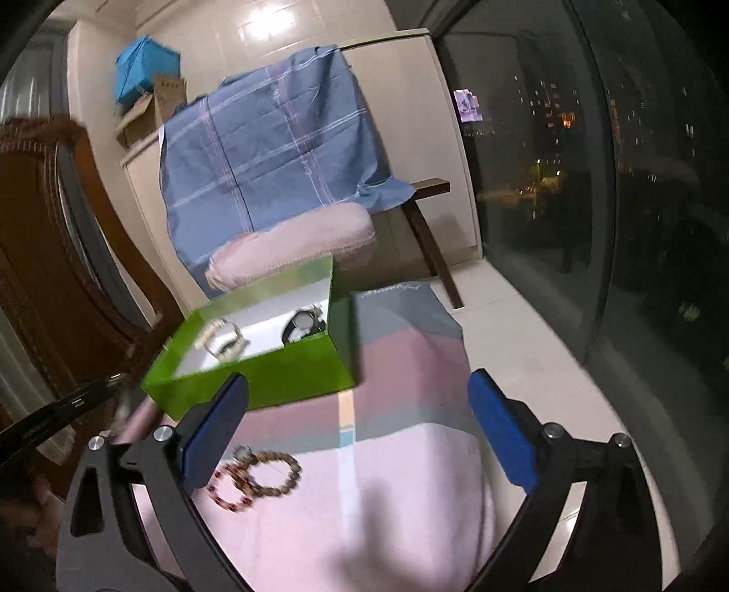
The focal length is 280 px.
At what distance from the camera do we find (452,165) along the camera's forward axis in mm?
1039

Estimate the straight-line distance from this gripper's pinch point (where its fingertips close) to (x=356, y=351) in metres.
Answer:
0.190

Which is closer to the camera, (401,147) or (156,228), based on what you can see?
(401,147)

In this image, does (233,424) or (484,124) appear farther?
(484,124)

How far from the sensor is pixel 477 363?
2.516ft

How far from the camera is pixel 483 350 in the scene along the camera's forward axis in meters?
0.802

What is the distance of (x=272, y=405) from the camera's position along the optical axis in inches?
11.14

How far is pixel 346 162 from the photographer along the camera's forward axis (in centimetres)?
98.0

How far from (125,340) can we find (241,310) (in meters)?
0.212

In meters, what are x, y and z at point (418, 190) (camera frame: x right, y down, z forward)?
(0.196, -0.355, 0.884)

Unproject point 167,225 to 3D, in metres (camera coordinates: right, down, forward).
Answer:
(-0.811, -0.297, 0.951)

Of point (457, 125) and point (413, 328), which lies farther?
point (457, 125)

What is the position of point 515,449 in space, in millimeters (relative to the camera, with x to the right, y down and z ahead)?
(47, 46, 66)

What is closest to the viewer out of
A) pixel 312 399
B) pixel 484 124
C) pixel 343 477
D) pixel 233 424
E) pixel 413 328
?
pixel 233 424

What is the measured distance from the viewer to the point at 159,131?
87.0cm

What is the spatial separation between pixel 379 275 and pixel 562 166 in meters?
0.898

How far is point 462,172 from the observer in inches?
41.52

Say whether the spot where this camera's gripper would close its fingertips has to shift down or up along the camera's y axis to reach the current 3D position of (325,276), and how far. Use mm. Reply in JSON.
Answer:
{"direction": "up", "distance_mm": 67}

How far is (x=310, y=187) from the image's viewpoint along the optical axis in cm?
103.4

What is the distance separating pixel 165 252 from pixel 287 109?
0.938 m

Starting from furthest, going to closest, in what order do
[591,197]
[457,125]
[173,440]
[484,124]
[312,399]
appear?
[457,125]
[484,124]
[591,197]
[312,399]
[173,440]

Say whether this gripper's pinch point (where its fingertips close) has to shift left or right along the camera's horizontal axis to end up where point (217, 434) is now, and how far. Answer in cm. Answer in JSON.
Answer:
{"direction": "left", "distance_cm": 4.9}

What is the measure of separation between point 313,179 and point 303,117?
25.9 centimetres

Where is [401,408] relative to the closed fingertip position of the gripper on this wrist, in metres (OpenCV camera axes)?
(0.035, 0.062, 0.102)

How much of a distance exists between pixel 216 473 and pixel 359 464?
0.499 ft

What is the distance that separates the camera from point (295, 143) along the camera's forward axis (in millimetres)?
956

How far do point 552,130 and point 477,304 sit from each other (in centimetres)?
68.2
